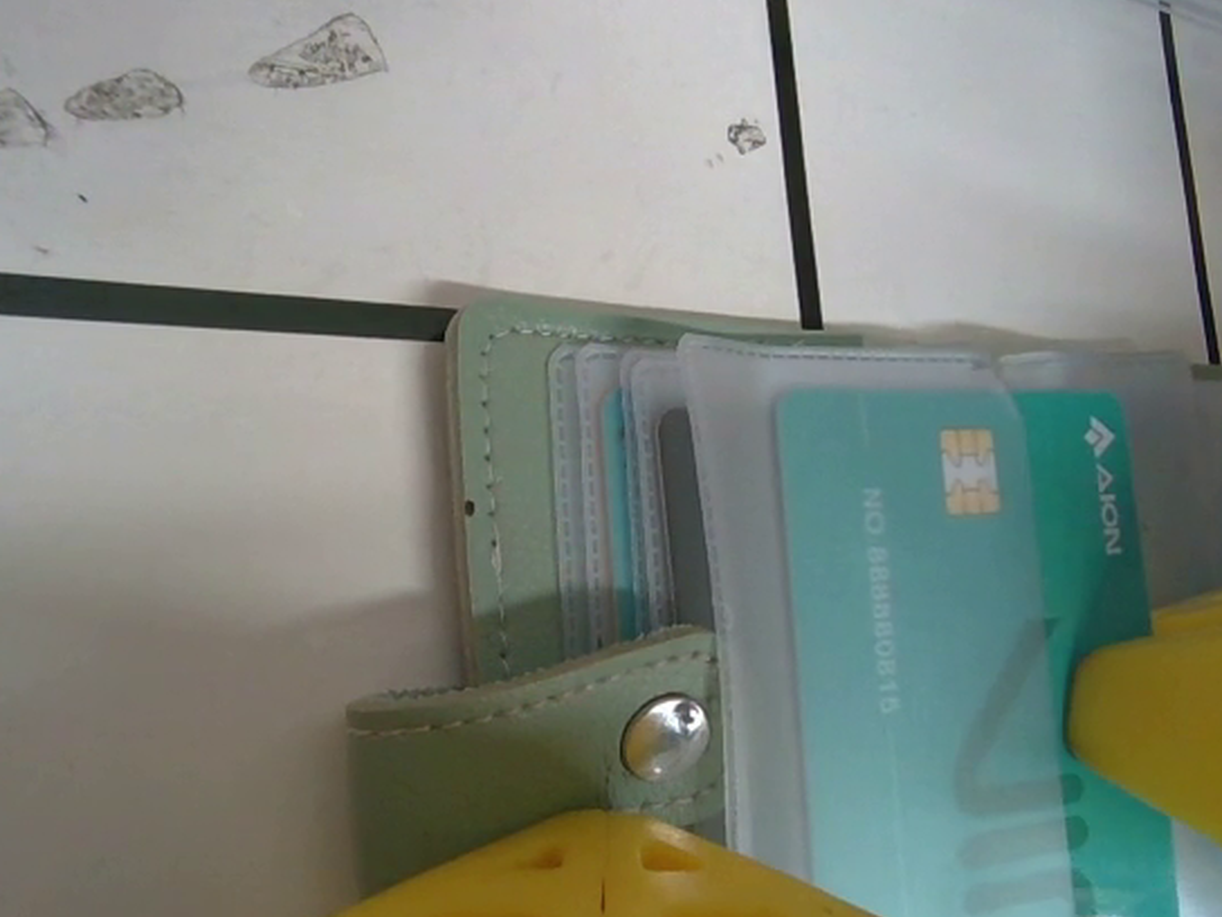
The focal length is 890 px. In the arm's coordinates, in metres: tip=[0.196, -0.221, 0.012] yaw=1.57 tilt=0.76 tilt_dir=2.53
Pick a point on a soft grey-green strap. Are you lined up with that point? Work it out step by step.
Soft grey-green strap: pixel (526, 729)
Where the gripper would land, going straight down: (576, 846)
Error right in the image: about -0.012 m
Error up in the image: about 0.014 m
Image right, in the arm's axes = (cos(yaw), sin(yaw)) = (cos(1.57), sin(1.57)) = (0.001, 1.000)
Image up, in the arm's axes = (-sin(yaw), cos(yaw)) = (-1.000, 0.001)
Move = error right * image right + error up * image up = -0.012 * (0.001, 1.000) + 0.014 * (-1.000, 0.001) = (-0.014, -0.012) m
Goal = tip + move = (0.196, -0.221) + (-0.014, -0.012) = (0.182, -0.233) m
Distance to move = sqrt((-0.014)^2 + (-0.012)^2) = 0.018 m
Lined up (within 0.02 m)? 0.018 < 0.02, so yes
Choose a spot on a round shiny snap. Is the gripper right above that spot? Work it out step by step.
Round shiny snap: pixel (663, 733)
Where the gripper would land, going straight down: (576, 846)
Error right in the image: about 0.003 m
Error up in the image: about 0.013 m
Image right, in the arm's axes = (cos(yaw), sin(yaw)) = (cos(1.57), sin(1.57)) = (0.001, 1.000)
Image up, in the arm's axes = (-sin(yaw), cos(yaw)) = (-1.000, 0.001)
Move = error right * image right + error up * image up = 0.003 * (0.001, 1.000) + 0.013 * (-1.000, 0.001) = (-0.013, 0.003) m
Goal = tip + move = (0.196, -0.221) + (-0.013, 0.003) = (0.183, -0.218) m
Distance to move = sqrt((-0.013)^2 + 0.003^2) = 0.013 m
Lined up (within 0.02 m)? 0.013 < 0.02, so yes
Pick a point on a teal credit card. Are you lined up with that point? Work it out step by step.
Teal credit card: pixel (933, 643)
Where the gripper would land, going straight down: (576, 846)
Error right in the image: about 0.041 m
Error up in the image: about 0.023 m
Image right, in the arm's axes = (cos(yaw), sin(yaw)) = (cos(1.57), sin(1.57)) = (0.001, 1.000)
Image up, in the arm's axes = (-sin(yaw), cos(yaw)) = (-1.000, 0.001)
Move = error right * image right + error up * image up = 0.041 * (0.001, 1.000) + 0.023 * (-1.000, 0.001) = (-0.023, 0.041) m
Goal = tip + move = (0.196, -0.221) + (-0.023, 0.041) = (0.173, -0.180) m
Distance to move = sqrt((-0.023)^2 + 0.041^2) = 0.047 m
Lined up (within 0.02 m)? 0.047 >= 0.02, so no
